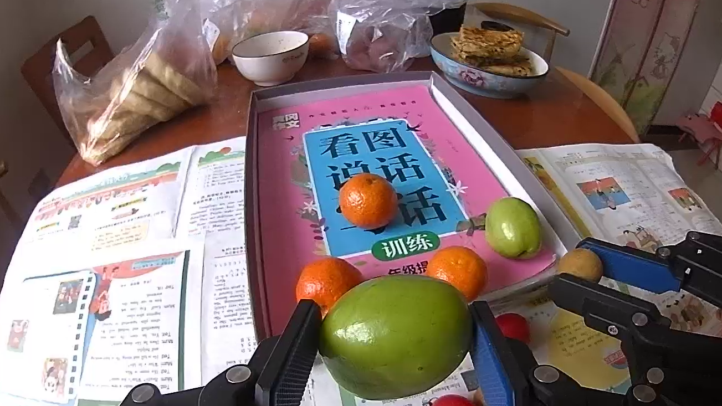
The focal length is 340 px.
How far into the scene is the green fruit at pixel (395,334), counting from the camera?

9.6 centimeters

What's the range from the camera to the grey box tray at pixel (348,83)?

38.4 centimeters

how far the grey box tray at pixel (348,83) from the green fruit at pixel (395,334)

35.2 centimeters

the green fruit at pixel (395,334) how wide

5.1 centimeters

